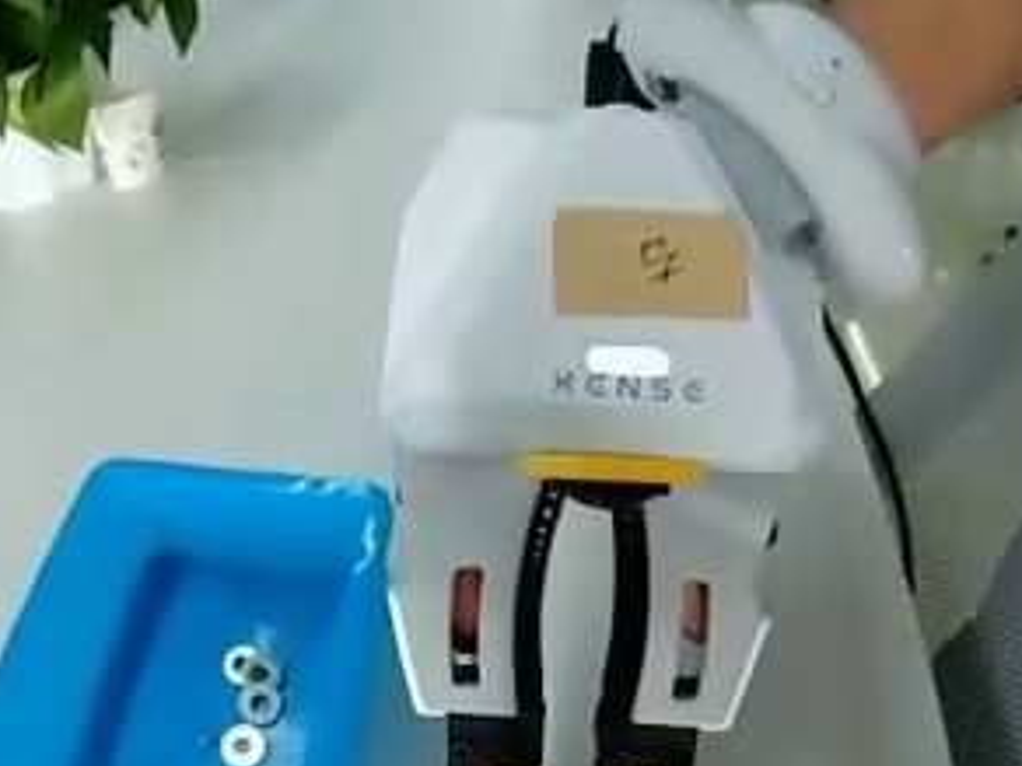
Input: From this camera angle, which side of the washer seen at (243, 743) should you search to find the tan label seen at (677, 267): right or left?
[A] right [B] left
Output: [A]
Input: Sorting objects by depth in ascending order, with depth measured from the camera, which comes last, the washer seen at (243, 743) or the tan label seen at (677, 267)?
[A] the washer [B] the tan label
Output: [A]
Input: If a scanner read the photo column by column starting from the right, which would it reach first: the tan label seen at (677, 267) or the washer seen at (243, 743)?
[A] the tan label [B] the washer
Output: [A]
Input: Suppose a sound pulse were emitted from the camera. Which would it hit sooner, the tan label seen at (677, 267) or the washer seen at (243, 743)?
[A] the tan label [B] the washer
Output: [A]
